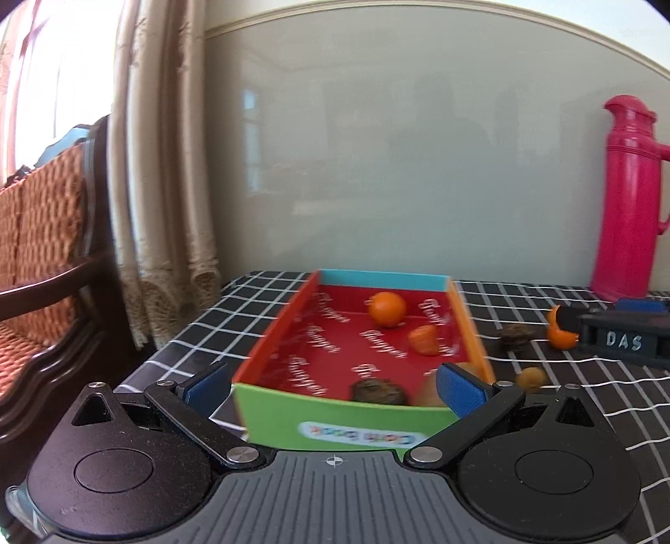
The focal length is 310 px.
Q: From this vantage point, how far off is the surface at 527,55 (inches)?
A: Approx. 14.8 inches.
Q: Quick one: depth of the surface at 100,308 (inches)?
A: Approx. 21.2 inches.
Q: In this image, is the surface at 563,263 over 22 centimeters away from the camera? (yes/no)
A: Yes.
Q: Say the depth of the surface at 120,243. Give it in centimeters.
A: Approx. 48.8 centimeters.
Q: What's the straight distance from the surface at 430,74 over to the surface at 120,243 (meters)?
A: Approx. 0.651 meters.
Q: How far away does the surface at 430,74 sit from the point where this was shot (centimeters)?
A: Approx. 44.6 centimeters.
